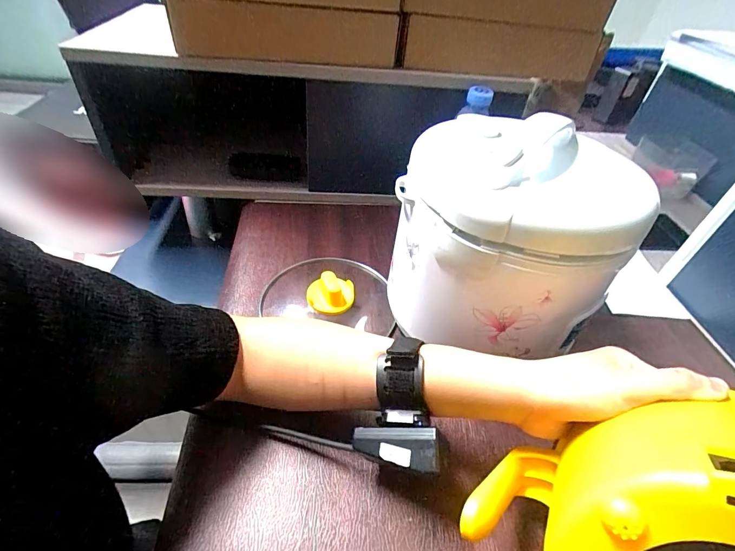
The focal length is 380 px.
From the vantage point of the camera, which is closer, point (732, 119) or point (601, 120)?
point (732, 119)

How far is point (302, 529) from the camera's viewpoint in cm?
29.6

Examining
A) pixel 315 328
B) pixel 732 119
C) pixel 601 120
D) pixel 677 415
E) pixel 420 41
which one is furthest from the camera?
pixel 601 120

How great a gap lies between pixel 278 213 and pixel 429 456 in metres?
0.45

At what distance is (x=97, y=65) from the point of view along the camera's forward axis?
530 millimetres

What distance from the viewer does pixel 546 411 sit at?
25.9 cm

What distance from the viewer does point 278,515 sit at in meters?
0.30

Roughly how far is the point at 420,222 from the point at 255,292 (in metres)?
0.25

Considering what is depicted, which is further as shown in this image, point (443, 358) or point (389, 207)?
point (389, 207)

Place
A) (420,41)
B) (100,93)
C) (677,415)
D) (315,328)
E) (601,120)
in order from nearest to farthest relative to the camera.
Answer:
(677,415)
(315,328)
(420,41)
(100,93)
(601,120)

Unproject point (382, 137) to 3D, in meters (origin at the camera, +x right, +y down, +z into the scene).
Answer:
(0.024, -0.219, 0.610)

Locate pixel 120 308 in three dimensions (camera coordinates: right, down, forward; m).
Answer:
(-0.161, 0.022, 0.251)

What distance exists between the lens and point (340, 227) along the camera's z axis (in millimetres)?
593

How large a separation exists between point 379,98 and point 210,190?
11.70 inches

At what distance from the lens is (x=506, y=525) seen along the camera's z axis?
1.014 ft

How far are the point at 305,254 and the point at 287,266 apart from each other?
3.6 centimetres

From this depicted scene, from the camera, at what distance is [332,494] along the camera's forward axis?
315 millimetres

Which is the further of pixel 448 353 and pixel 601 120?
pixel 601 120

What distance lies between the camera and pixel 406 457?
27.7cm

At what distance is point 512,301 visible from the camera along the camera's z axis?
302mm

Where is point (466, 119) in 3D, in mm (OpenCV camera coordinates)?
(91, -143, 353)

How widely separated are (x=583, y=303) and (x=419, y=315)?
14.8 centimetres

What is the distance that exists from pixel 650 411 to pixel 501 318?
0.11 meters
